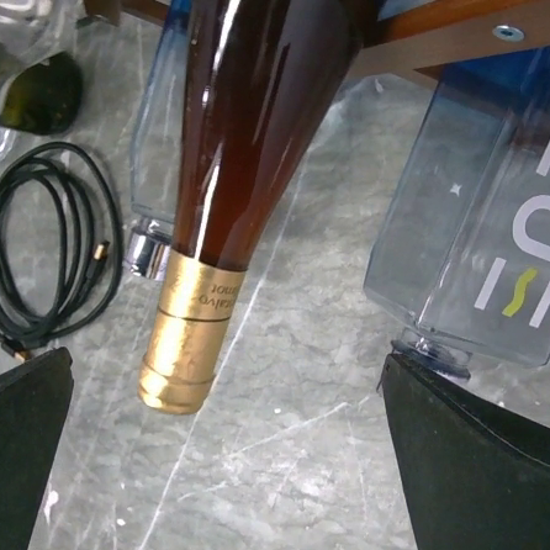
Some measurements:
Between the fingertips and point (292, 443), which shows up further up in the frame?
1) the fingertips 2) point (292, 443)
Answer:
1
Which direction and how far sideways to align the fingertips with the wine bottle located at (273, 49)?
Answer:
14 mm to the right
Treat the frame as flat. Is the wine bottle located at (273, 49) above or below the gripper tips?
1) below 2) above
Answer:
2
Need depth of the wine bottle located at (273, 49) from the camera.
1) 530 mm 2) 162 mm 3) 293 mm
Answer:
2
